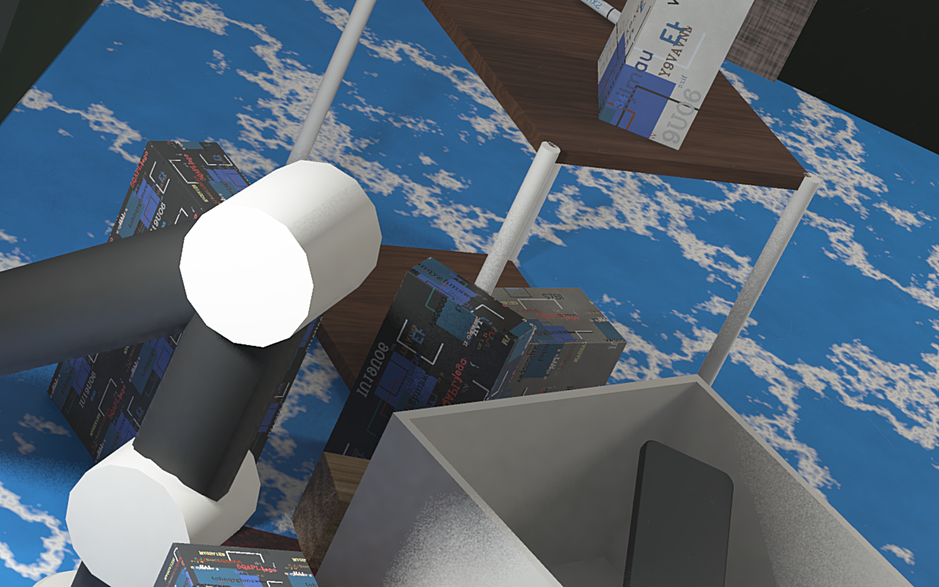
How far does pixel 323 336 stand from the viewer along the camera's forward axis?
7.558ft

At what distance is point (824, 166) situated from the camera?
117.32 inches

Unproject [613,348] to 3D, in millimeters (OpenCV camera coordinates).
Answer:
(113, 43, 2312)

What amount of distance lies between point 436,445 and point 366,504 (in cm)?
6.3

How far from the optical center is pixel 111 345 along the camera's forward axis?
1.790 m

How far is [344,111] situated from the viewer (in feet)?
8.709

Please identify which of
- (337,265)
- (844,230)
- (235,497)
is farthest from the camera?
(844,230)

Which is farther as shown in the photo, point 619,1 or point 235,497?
point 619,1

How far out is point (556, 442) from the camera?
206.3cm

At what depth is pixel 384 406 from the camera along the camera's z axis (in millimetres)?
2129

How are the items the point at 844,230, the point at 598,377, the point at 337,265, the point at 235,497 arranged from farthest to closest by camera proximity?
the point at 844,230, the point at 598,377, the point at 235,497, the point at 337,265

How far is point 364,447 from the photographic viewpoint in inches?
84.51

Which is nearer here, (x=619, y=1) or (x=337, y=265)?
(x=337, y=265)

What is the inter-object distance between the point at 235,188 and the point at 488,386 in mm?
239

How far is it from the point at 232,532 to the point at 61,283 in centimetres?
18.9

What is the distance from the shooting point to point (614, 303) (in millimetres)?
2556

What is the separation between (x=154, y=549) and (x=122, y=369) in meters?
0.285

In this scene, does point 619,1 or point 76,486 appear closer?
point 76,486

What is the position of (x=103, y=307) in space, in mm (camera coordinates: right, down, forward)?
(-218, 8, 1763)

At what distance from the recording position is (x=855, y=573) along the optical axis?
2036 millimetres

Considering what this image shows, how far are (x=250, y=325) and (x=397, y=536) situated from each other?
0.297 metres

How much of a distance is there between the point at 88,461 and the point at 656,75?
1.602ft

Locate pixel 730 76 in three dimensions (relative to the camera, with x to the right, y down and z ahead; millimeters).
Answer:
(271, -226, 3074)
